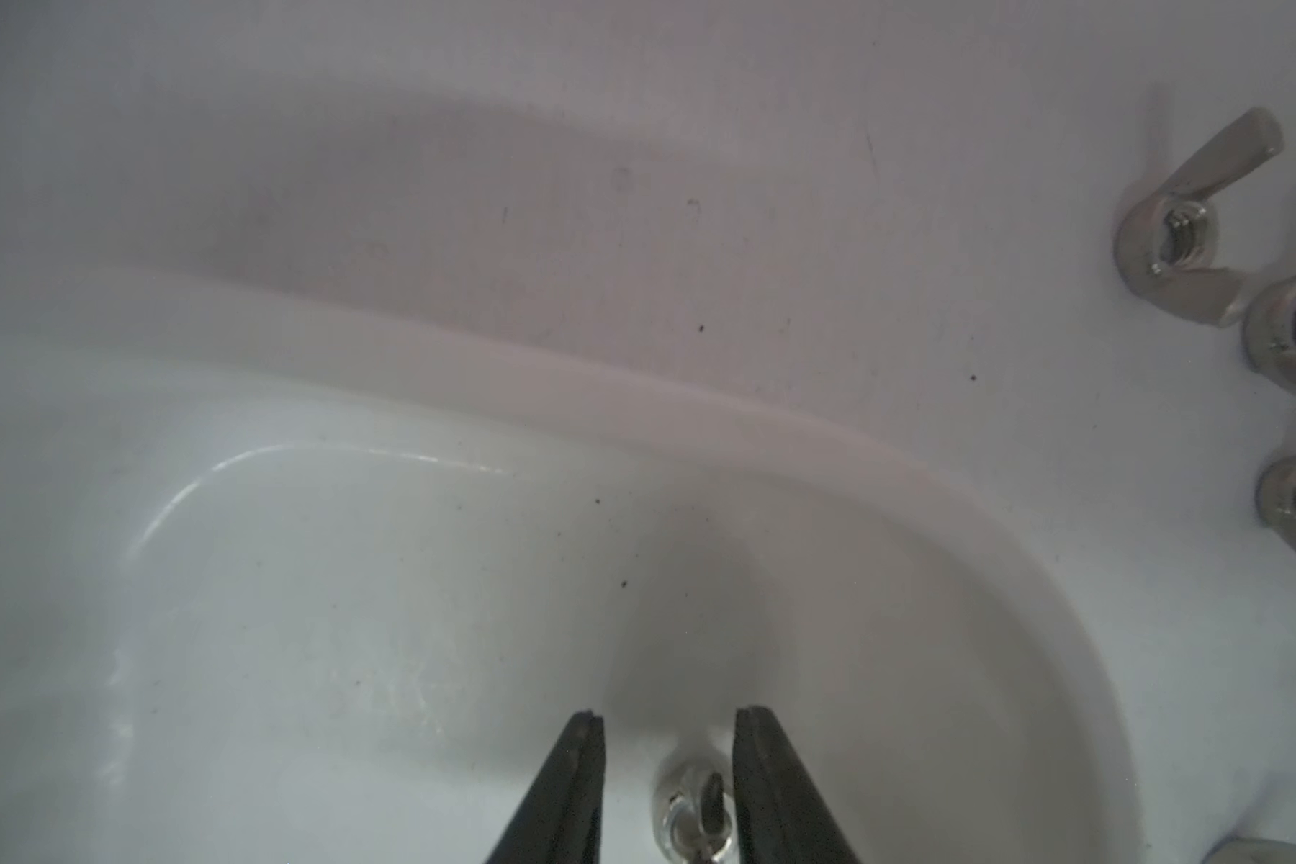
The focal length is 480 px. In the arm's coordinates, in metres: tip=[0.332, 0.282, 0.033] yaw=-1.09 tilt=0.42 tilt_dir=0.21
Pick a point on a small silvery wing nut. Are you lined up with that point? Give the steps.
Small silvery wing nut: pixel (691, 818)
Where the gripper would land: (641, 703)
Offset right in the picture ≈ 0.011 m
Offset up in the picture ≈ -0.024 m
Picture right, in the arm's axes = (cos(yaw), sin(yaw)) = (cos(-1.09), sin(-1.09)) = (0.462, -0.887)
Picture up, in the arm's axes = (-sin(yaw), cos(yaw)) = (0.887, 0.462)
Move = offset right × picture right + offset up × picture up = 0.011 × (0.462, -0.887) + (-0.024) × (0.887, 0.462) = (-0.016, -0.021) m
Target = tip + move = (0.332, 0.282) + (-0.016, -0.021) = (0.316, 0.261) m
Distance to move = √((-0.016)² + (-0.021)²) = 0.026 m
Lined up (within 0.02 m)? 0.026 ≥ 0.02, so no
